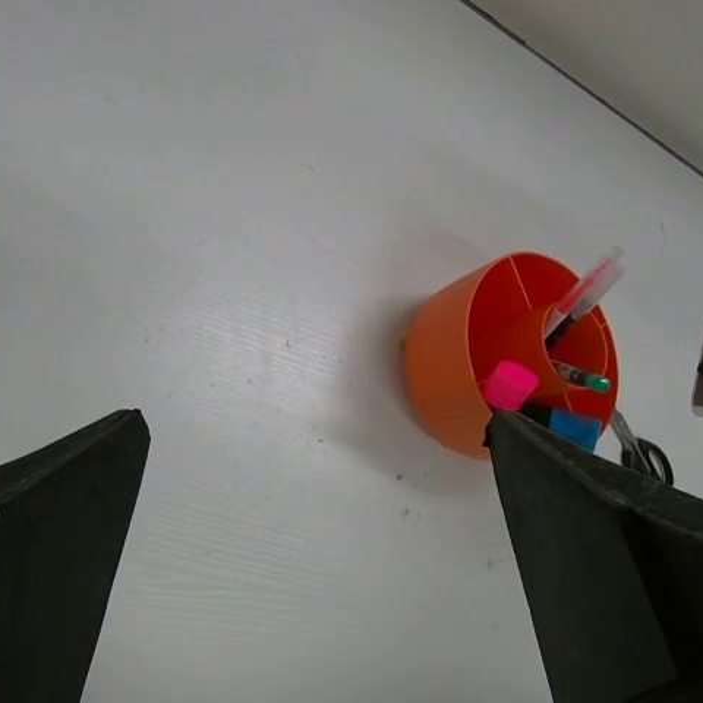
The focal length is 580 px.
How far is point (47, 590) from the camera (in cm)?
10.0
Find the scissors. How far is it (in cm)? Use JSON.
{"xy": [643, 454], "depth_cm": 56.4}
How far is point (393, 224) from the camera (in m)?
0.480
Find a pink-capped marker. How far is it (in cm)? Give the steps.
Position in the image: (513, 381)
Edges: (493, 372), (525, 400)
Size in the image = √((525 − 493)² + (400 − 372)²) = 43 px
Actual size ≈ 2.7 cm
Distance from the camera = focal length × actual size ÷ size in the image = 580 × 2.7 ÷ 43 = 36.4 cm
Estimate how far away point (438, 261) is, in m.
0.496
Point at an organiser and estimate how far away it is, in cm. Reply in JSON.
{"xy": [484, 321], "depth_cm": 42.2}
